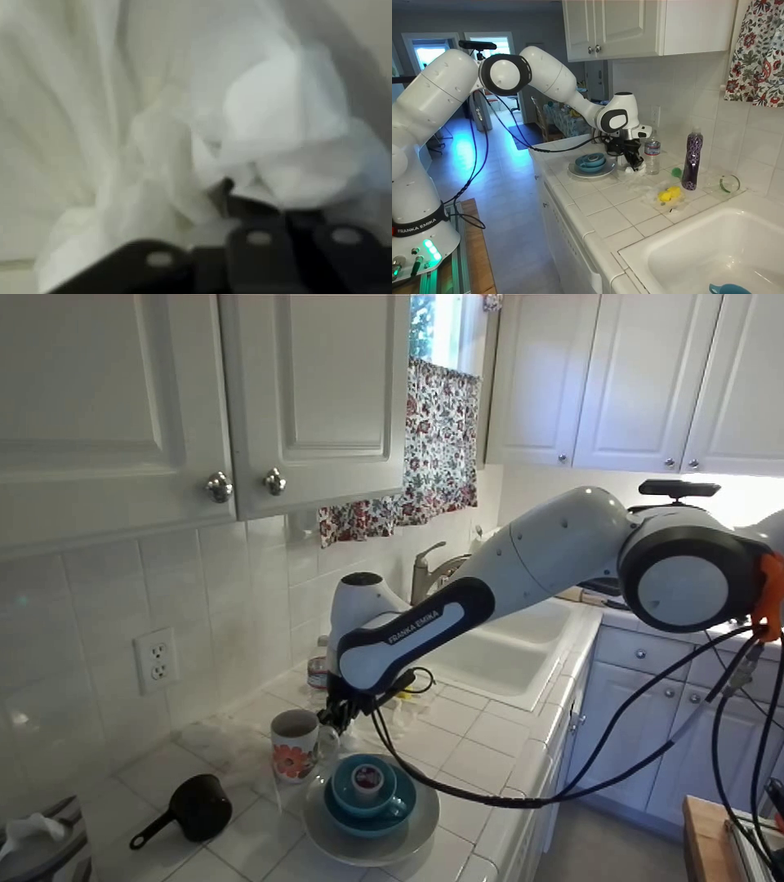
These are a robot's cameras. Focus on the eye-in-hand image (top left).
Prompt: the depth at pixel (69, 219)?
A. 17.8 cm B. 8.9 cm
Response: A.

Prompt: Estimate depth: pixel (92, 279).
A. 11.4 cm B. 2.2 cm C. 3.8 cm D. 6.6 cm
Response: A.

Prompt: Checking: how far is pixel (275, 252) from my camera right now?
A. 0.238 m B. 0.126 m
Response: B.

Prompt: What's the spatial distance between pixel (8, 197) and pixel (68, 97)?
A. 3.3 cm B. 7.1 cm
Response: A.

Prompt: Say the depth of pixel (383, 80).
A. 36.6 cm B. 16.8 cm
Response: B.

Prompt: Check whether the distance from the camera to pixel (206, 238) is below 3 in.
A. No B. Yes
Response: A.

